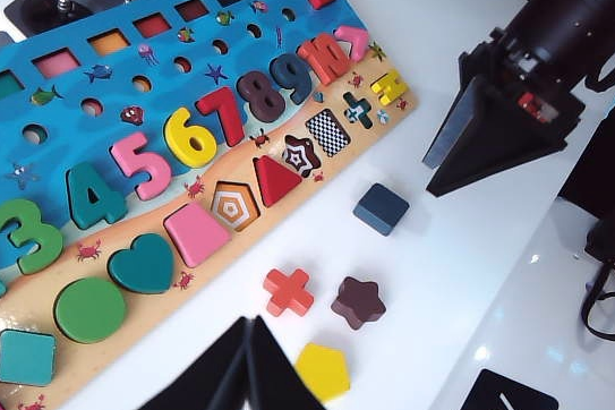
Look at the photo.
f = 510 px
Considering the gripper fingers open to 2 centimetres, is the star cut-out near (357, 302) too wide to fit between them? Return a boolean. True
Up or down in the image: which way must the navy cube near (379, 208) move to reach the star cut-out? Down.
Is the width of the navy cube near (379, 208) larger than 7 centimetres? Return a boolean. False
